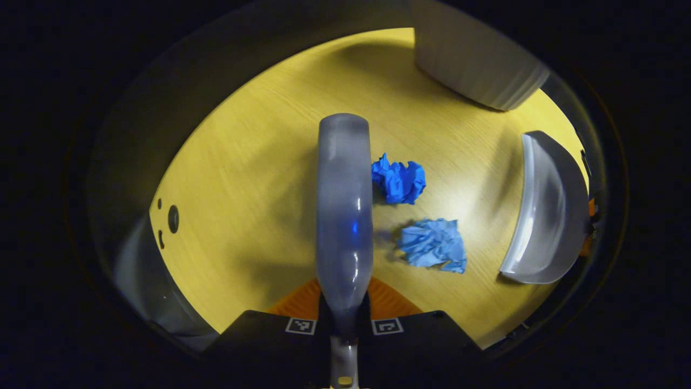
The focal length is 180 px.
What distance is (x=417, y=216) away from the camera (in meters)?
0.145

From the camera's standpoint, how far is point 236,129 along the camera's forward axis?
186 millimetres

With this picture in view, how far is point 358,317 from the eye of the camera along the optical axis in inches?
3.19

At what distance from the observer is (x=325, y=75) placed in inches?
7.23

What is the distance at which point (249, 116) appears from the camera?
0.186 metres

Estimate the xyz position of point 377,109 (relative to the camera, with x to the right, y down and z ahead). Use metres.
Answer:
(0.035, -0.108, 0.164)

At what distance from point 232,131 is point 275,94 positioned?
8.3 centimetres

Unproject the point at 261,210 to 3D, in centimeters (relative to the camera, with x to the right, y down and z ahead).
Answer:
(-8.6, 1.5, 16.3)

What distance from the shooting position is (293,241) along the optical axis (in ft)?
0.503

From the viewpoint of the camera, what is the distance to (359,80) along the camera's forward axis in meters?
0.176

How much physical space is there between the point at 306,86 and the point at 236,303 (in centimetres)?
34.0

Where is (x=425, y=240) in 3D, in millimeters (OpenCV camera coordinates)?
(62, 37, 120)

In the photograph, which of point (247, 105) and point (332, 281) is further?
point (247, 105)

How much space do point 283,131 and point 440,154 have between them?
0.173 metres

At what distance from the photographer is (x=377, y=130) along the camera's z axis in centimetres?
16.0

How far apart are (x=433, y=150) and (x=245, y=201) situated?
0.682ft

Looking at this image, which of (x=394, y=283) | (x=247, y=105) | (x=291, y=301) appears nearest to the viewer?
(x=291, y=301)

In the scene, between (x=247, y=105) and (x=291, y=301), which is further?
(x=247, y=105)

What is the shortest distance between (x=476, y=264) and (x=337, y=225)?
0.513ft

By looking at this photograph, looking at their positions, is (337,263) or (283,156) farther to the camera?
(283,156)

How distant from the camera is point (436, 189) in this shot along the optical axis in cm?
14.8

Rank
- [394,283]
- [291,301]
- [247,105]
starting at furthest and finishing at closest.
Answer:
1. [247,105]
2. [394,283]
3. [291,301]

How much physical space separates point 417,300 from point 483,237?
0.100 metres
